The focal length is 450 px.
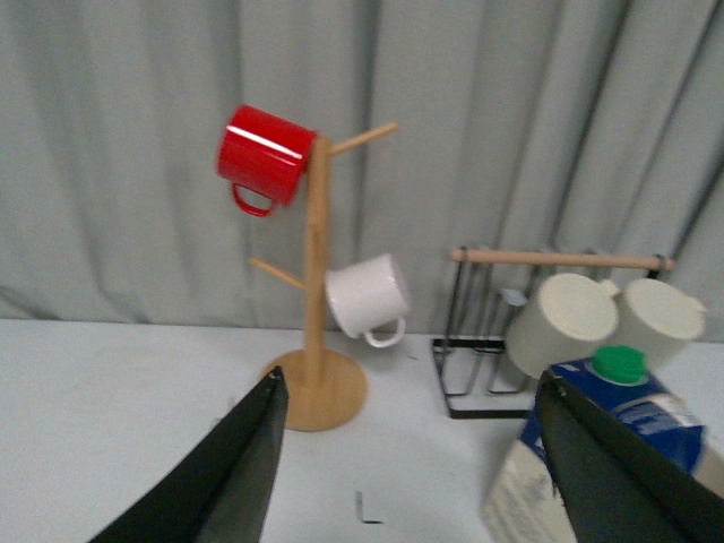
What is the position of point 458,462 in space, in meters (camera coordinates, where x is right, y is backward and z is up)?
(0.096, -0.449, -0.183)

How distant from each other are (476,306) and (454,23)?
0.31 metres

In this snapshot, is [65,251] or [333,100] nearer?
[333,100]

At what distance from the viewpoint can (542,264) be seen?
1.528 ft

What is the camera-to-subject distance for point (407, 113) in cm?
43.7

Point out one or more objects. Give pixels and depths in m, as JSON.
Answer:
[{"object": "carton", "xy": [635, 396], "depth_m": 0.264}]

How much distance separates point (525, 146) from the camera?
47.4 centimetres

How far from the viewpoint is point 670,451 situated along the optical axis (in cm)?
24.3

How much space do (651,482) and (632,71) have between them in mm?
485

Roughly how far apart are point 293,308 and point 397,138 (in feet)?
0.83

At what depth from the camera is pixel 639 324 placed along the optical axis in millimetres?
415

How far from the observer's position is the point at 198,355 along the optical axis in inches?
22.07

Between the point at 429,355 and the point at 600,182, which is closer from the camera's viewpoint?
the point at 600,182

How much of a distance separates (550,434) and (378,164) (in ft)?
1.31

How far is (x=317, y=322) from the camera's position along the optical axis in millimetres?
457

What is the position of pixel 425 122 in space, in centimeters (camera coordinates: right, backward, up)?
(6.3, -44.3, 15.3)

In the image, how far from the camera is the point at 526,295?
0.56 m

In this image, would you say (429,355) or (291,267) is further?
(429,355)
